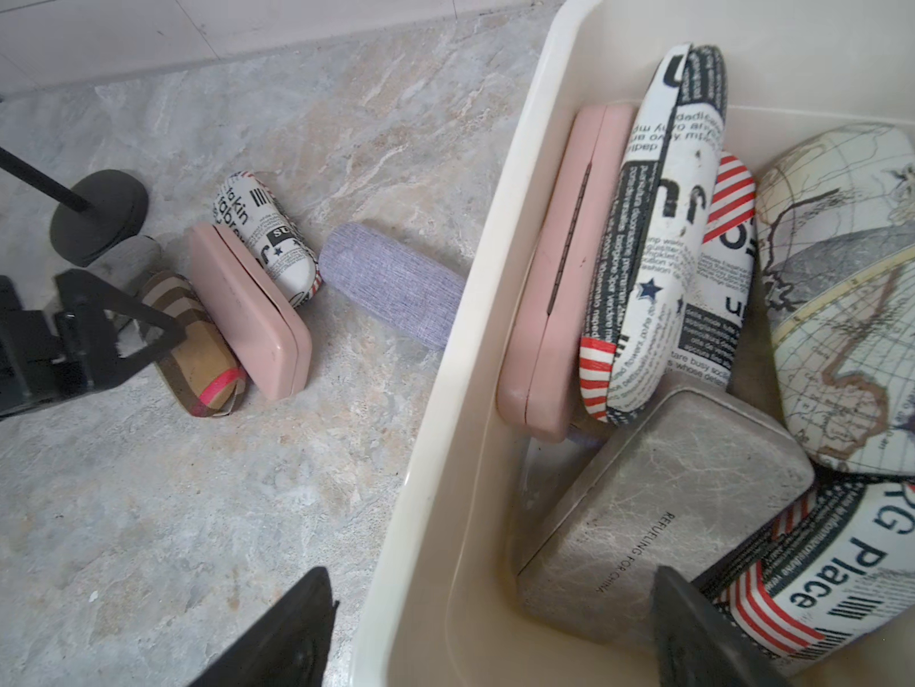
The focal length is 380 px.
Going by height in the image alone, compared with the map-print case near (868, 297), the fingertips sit lower.
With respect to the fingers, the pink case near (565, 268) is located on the right.
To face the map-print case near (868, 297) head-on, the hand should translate 0.16 meters right and 0.04 meters up.
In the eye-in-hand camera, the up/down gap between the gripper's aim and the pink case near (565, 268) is 0.05 meters up.
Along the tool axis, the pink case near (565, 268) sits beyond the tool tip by 0.11 meters.
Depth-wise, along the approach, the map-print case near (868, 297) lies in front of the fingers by 0.10 meters.
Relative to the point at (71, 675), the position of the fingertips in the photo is higher.
